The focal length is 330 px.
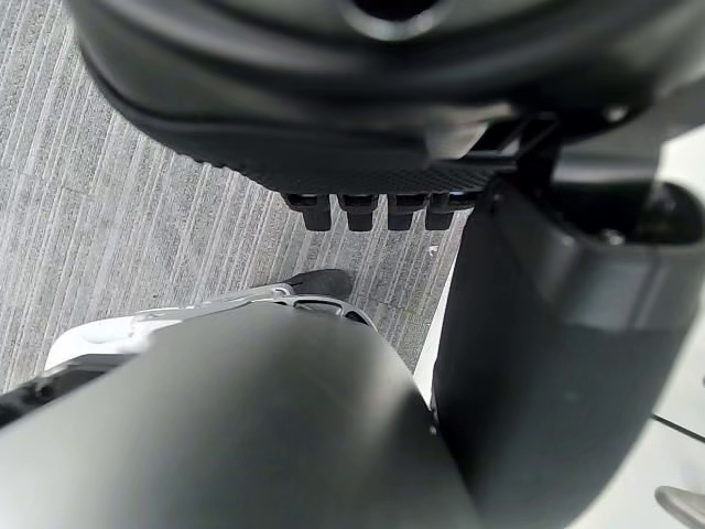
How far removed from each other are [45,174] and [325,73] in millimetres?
793

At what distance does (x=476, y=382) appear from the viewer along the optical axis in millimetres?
60

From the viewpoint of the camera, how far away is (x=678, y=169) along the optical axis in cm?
23.6

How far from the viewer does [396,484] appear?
0.06 metres

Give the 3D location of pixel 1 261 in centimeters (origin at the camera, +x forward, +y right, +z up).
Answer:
(58.5, -66.6, 3.6)

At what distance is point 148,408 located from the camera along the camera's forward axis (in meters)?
0.07

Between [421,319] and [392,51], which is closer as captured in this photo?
[392,51]

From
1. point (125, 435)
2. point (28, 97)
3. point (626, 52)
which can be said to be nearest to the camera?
point (626, 52)

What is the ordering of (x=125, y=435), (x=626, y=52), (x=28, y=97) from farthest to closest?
(x=28, y=97)
(x=125, y=435)
(x=626, y=52)

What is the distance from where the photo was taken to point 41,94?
561 millimetres

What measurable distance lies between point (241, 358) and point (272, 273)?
0.55 metres

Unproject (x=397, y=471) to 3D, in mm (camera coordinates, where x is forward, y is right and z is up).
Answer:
(63, 6, -36)

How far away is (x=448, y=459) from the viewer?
0.07 metres

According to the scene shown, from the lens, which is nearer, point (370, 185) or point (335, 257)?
point (370, 185)

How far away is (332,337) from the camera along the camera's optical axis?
3.65 inches

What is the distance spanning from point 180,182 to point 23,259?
1.047 feet

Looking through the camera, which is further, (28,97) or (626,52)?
(28,97)

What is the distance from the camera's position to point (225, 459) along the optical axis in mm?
58

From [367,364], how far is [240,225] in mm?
576

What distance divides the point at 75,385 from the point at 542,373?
120mm

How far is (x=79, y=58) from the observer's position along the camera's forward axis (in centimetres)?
56.1

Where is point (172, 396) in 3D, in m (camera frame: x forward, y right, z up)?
(0.068, -0.041, -0.024)

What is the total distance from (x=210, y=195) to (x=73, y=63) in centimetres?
32.5
